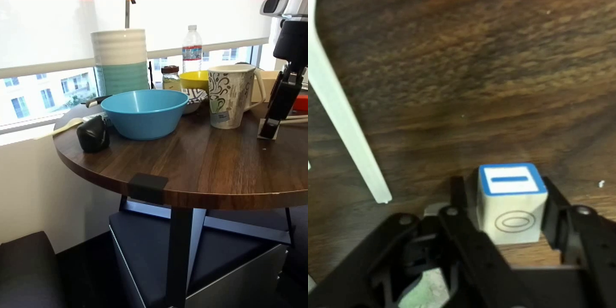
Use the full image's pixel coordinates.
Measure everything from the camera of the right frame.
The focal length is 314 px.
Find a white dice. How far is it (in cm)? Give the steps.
Location: (512, 218)
Edge pixels: (502, 245), (516, 163)
Apparent size = sqrt((516 - 502)^2 + (245 - 163)^2) = 83 px
Physical size: about 4.2 cm
Distance from the camera = focal length * physical size / apparent size = 314 * 4.2 / 83 = 15.9 cm
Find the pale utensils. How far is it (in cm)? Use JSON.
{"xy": [332, 98], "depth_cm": 13.7}
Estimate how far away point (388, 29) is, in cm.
13.1
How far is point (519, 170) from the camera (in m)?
0.16
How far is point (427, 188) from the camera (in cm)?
17.3
